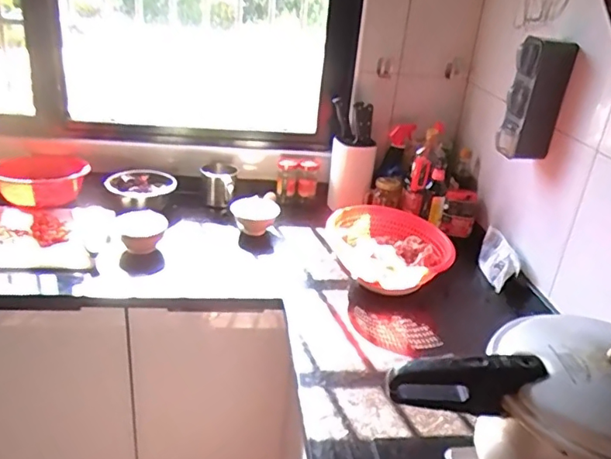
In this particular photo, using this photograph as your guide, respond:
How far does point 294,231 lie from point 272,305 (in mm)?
332

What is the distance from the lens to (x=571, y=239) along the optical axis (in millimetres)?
1208

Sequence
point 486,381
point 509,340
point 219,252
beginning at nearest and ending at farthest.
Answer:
point 486,381, point 509,340, point 219,252

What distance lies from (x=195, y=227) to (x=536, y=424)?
1.101 m

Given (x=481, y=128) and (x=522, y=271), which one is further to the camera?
(x=481, y=128)

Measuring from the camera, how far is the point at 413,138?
1.685 metres

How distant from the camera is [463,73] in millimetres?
1631

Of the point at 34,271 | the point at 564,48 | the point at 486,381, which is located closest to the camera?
the point at 486,381

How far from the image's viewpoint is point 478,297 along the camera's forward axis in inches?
59.23

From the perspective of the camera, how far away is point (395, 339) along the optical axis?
125.7cm

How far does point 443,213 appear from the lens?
1.572 meters

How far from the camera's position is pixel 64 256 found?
1390 millimetres

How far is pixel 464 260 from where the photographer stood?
1593 millimetres

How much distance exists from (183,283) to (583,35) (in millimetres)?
1118

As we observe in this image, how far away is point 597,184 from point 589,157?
0.061 m

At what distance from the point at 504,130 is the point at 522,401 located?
796 mm

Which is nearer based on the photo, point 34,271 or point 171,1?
point 34,271

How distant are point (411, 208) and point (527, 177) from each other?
0.340 metres

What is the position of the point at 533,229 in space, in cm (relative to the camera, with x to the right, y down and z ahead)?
(57.0, 0.1, 136.9)

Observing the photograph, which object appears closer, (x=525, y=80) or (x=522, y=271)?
(x=525, y=80)

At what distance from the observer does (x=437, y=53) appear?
5.364 feet

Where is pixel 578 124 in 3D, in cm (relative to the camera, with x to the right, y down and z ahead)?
(61.0, -23.4, 122.0)

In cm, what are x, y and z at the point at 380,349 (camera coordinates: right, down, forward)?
(17.3, 27.8, 126.8)
